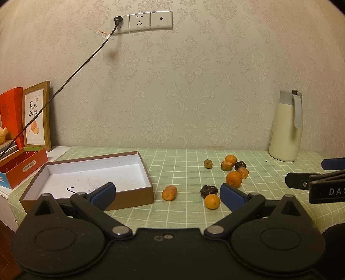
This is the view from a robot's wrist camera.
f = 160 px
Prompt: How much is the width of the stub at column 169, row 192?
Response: About 1.2 in across.

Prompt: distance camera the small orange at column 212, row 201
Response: Depth: 12.2 in.

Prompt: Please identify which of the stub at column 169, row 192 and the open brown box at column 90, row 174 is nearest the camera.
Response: The nearer one is the stub.

